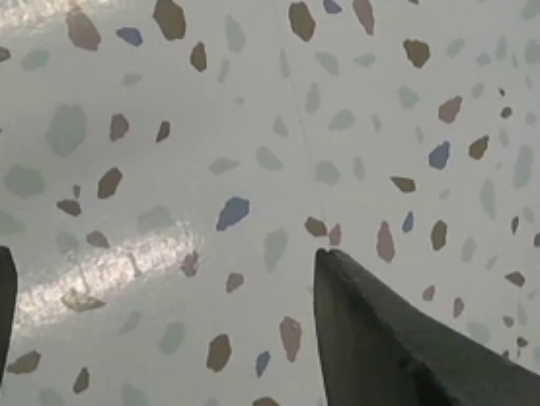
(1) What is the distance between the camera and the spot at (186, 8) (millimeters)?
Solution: 318 millimeters
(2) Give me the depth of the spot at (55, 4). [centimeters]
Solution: 28.3 centimeters
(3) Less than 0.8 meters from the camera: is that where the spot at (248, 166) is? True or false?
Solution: True
